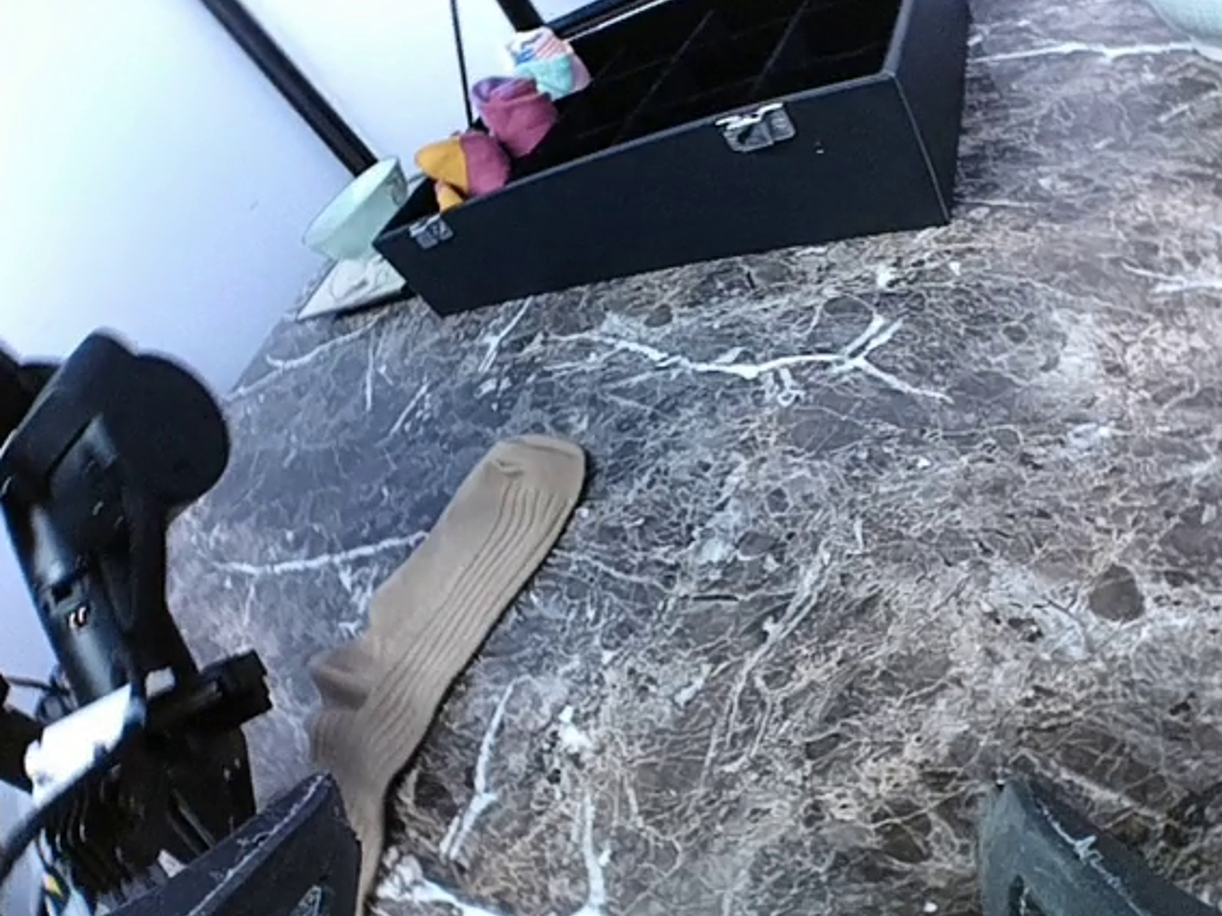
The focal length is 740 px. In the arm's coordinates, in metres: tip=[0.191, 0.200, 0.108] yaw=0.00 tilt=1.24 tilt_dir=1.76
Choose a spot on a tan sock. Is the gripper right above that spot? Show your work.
Tan sock: pixel (438, 606)
Spot straight below the gripper: (866, 901)
Offset right in the image ~ -0.170 m
Offset up in the image ~ 0.136 m
Image right, in the arm's axes = (cos(yaw), sin(yaw)) = (cos(0.00), sin(0.00)) = (1.000, 0.000)
Image up, in the arm's axes = (-sin(yaw), cos(yaw)) = (0.000, 1.000)
Move = offset right * image right + offset up * image up = -0.170 * (1.000, 0.000) + 0.136 * (0.000, 1.000) = (-0.170, 0.136) m
Target = tip + move = (0.191, 0.200) + (-0.170, 0.136) = (0.021, 0.336) m
Distance to move = sqrt((-0.170)**2 + 0.136**2) = 0.218 m
Lined up (within 0.02 m)? 0.218 >= 0.02, so no
